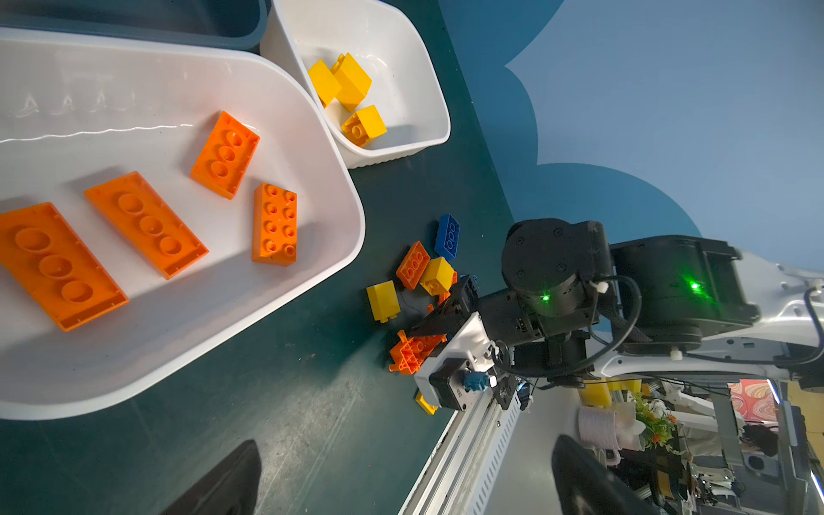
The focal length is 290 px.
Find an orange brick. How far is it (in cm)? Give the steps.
Location: (219, 170)
Opposite edges: (209, 189), (243, 125)
Span in pixels = sqrt((243 - 209)**2 + (189 - 125)**2) = 72 px
True span ~ 6.3 cm
Depth = focal length * true span / span in pixels = 290 * 6.3 / 72 = 25.4 cm
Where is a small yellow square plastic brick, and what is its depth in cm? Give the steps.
Location: (382, 294)
Opposite edges: (379, 284), (388, 318)
Span in pixels = sqrt((388 - 379)**2 + (318 - 284)**2) = 35 px
True span ~ 4.0 cm
Depth = focal length * true span / span in pixels = 290 * 4.0 / 35 = 33.1 cm
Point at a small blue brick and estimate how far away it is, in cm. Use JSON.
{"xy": [447, 224], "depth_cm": 45.7}
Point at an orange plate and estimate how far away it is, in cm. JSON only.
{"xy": [127, 201], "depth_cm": 18.8}
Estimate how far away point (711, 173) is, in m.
0.54
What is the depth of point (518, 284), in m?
0.22
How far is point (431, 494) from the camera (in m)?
0.36
